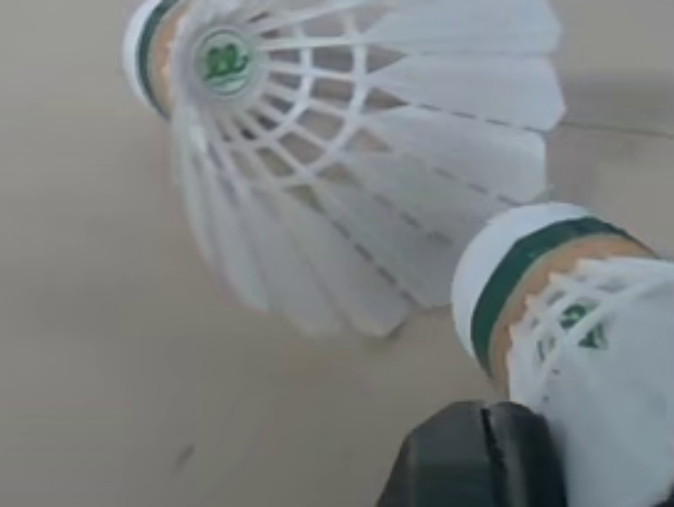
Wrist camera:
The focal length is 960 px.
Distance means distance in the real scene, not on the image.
Q: How far does the spot at pixel (290, 287) sit from the spot at pixel (493, 50)?
A: 5.2 cm
Q: How far does the spot at pixel (403, 25) sit from the spot at pixel (481, 60)?
A: 1.4 cm
Q: How far does the spot at pixel (354, 295) sit from the spot at pixel (486, 106)?
A: 3.9 cm
Q: the spot at pixel (493, 50) further than 30 cm from cam
Return a boolean.
A: false
